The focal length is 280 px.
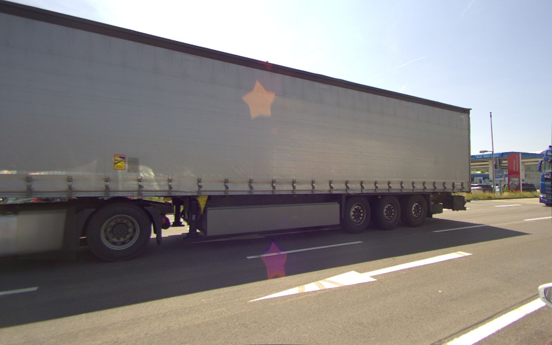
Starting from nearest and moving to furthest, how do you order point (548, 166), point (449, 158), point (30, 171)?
point (30, 171) → point (449, 158) → point (548, 166)

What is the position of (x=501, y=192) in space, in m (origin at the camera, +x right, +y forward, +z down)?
(20.08, 25.47, 1.51)

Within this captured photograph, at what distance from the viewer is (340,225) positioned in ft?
28.1

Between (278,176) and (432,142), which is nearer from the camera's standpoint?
(278,176)

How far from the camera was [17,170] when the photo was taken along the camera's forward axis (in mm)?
4285

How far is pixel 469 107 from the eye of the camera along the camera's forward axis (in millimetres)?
10646

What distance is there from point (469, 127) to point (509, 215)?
427 cm

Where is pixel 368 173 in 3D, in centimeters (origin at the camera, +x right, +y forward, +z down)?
(254, 797, -2)

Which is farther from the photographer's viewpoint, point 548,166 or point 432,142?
point 548,166

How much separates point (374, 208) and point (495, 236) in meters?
3.16

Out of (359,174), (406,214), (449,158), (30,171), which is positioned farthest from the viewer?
(449,158)

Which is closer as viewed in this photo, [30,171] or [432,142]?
[30,171]

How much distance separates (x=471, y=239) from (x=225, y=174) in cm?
616

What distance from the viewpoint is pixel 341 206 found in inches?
300

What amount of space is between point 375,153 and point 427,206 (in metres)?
3.02

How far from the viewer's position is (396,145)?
8543mm

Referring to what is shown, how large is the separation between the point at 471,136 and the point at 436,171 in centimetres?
253

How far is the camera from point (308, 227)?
8166 mm

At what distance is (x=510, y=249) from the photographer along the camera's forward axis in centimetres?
606

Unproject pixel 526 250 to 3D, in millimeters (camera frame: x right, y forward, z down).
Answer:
(5239, 5967, 1540)

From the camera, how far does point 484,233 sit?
7.76 m

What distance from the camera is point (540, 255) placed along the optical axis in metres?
5.67

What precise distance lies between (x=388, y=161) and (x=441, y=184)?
278 cm
